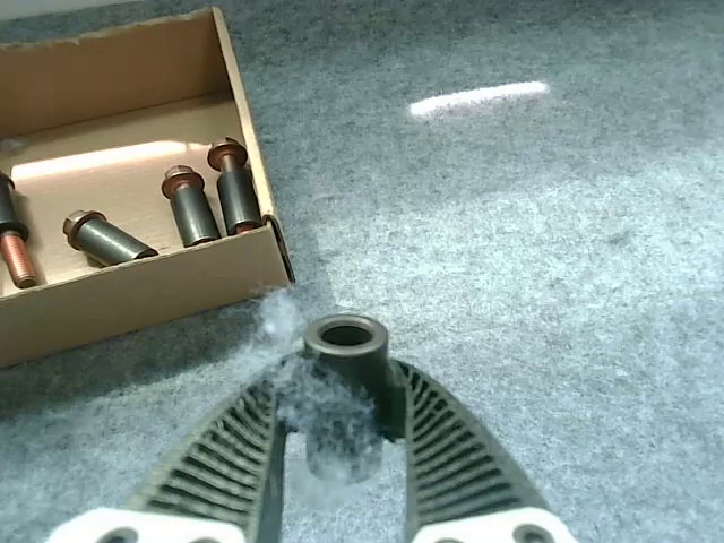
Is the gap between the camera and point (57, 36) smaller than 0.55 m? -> yes
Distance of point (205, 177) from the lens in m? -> 0.276
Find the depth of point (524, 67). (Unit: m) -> 0.321
